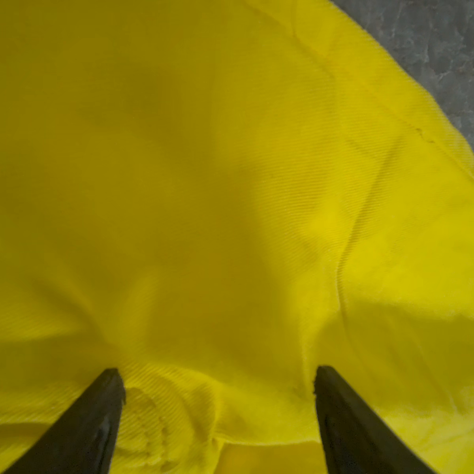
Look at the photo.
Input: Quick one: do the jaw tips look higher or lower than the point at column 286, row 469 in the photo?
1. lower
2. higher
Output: 2
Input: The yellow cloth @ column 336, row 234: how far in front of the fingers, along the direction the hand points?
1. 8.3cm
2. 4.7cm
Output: 2
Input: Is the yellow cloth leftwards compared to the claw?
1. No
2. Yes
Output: 1
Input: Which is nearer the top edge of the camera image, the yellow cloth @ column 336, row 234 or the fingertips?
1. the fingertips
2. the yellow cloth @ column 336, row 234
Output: 2
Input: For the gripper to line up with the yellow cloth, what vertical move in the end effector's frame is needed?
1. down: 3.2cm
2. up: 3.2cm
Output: 2
